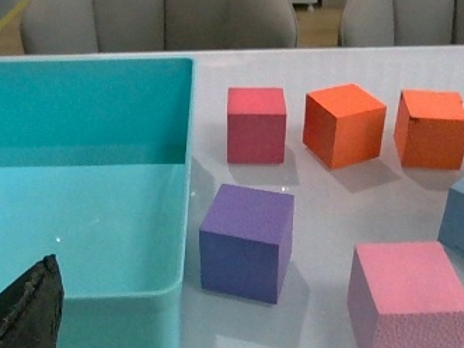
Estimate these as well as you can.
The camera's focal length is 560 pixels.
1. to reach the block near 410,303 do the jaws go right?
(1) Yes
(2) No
1
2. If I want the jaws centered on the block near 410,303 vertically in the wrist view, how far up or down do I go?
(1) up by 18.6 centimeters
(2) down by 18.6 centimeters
2
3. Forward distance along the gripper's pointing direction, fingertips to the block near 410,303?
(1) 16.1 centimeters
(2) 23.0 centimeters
1
